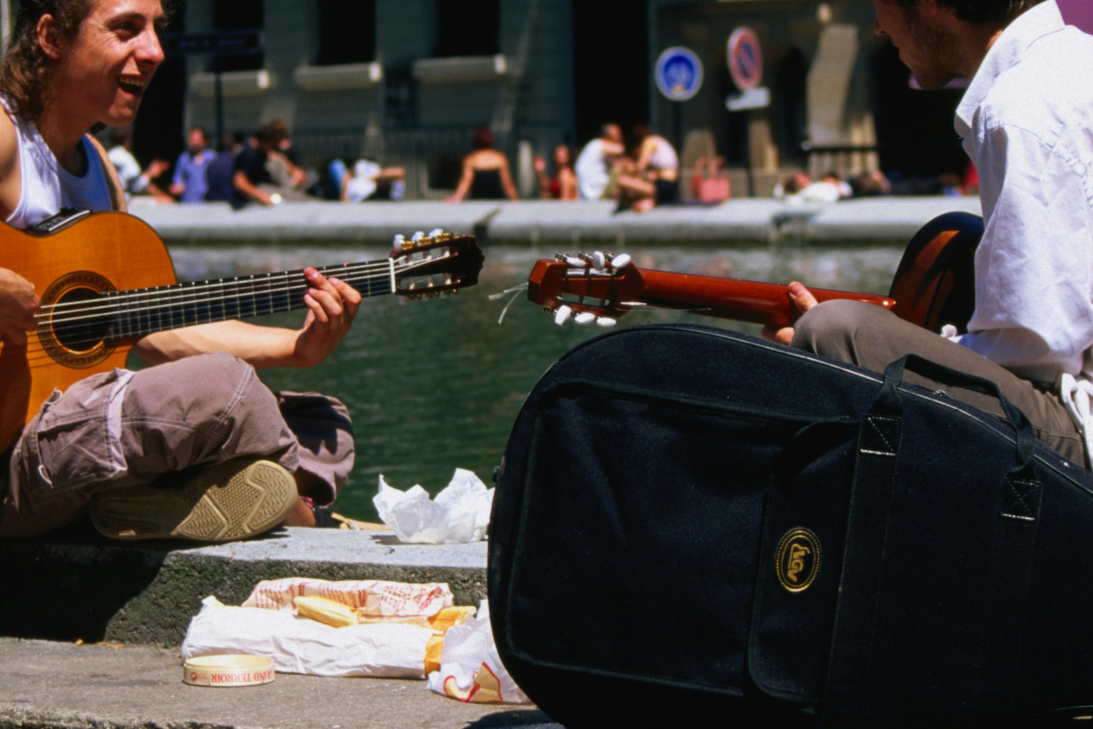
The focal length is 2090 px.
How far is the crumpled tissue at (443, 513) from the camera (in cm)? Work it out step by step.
Edge pixels: (373, 499), (493, 495)
Actual span ~ 27.3 cm
Span in pixels = sqrt((493 - 373)**2 + (499 - 495)**2) = 120 px
Distance = focal length * actual span / span in pixels = 2090 * 27.3 / 120 = 475.5 cm
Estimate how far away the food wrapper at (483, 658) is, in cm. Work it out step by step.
Edge pixels: (484, 599), (484, 702)
Actual span ~ 18.5 cm
Span in pixels = 702 - 599 = 103 px
Distance = focal length * actual span / span in pixels = 2090 * 18.5 / 103 = 375.4 cm
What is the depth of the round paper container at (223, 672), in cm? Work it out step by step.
Edge pixels: (182, 670), (274, 670)
Actual span ~ 17.4 cm
Span in pixels = 274 - 182 = 92 px
Distance = focal length * actual span / span in pixels = 2090 * 17.4 / 92 = 395.3 cm
